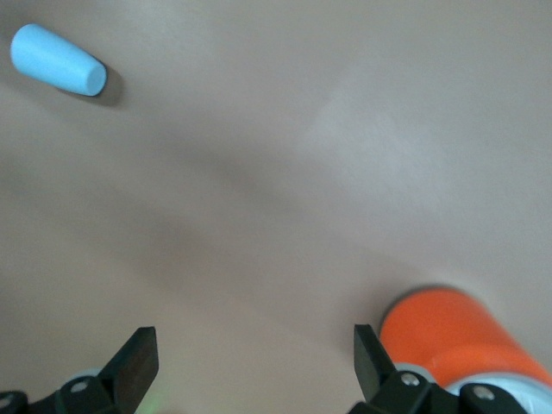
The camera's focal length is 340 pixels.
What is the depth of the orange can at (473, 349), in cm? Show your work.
Real size ≈ 20.2 cm
Edge pixels: (392, 308), (528, 378)
Size in the image = √((528 - 392)² + (378 - 308)²) = 153 px
Distance = focal length · real size / size in the image = 340 · 20.2 / 153 = 44.9 cm
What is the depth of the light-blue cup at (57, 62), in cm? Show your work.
Real size ≈ 6.9 cm
Edge pixels: (47, 83), (68, 42)
Size in the image = √((68 - 47)² + (83 - 42)²) = 46 px
Distance = focal length · real size / size in the image = 340 · 6.9 / 46 = 51.0 cm
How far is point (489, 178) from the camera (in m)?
0.495
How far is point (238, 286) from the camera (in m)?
0.582
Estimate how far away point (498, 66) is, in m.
0.466
